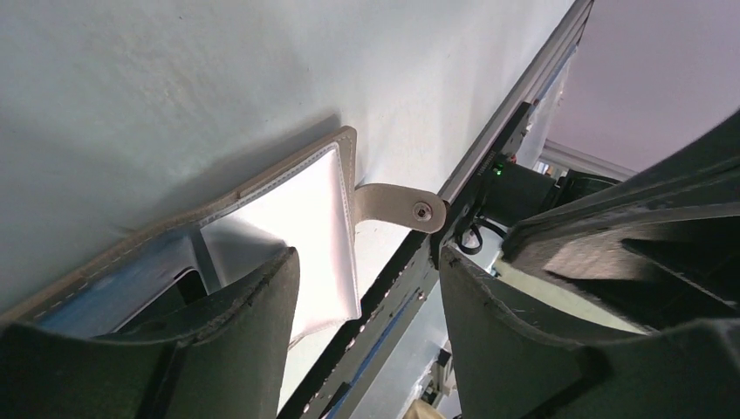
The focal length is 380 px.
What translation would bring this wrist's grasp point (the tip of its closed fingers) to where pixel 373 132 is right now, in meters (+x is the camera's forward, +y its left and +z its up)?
(0.027, -0.002, 0.055)

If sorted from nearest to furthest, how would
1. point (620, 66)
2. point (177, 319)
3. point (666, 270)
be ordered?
1. point (177, 319)
2. point (666, 270)
3. point (620, 66)

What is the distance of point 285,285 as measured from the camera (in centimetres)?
12.4

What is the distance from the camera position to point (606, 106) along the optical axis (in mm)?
582

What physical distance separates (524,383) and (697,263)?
0.107 m

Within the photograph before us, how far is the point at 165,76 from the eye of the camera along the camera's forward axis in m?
0.087

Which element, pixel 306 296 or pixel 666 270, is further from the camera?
pixel 306 296

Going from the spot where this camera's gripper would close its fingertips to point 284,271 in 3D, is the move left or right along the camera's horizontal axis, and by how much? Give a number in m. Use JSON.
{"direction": "left", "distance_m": 0.027}

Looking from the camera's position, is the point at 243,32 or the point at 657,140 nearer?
the point at 243,32

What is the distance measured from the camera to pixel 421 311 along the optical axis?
43.4 centimetres

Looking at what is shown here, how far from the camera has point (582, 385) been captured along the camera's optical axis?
0.052m

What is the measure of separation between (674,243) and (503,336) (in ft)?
0.296

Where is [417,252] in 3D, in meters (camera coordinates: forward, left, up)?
(0.319, -0.039, -0.036)

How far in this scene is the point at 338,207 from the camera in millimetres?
161

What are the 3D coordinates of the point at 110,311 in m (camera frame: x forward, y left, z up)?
(0.089, 0.063, -0.024)

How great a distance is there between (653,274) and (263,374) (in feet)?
0.447

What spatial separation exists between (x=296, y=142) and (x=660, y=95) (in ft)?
1.974

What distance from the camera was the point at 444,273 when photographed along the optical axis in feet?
0.445

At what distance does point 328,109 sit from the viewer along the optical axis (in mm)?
142

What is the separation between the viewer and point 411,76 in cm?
18.4

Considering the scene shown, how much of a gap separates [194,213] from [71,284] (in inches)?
1.31

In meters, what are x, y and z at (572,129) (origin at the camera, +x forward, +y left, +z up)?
(0.645, -0.348, 0.141)

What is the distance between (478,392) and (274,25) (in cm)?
11.3

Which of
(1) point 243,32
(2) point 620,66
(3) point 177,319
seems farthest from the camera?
(2) point 620,66

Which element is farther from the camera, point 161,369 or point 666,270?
point 666,270

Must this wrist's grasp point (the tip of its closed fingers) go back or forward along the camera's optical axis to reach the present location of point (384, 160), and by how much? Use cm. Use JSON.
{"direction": "forward", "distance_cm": 5.0}

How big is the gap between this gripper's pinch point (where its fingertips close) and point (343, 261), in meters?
0.036
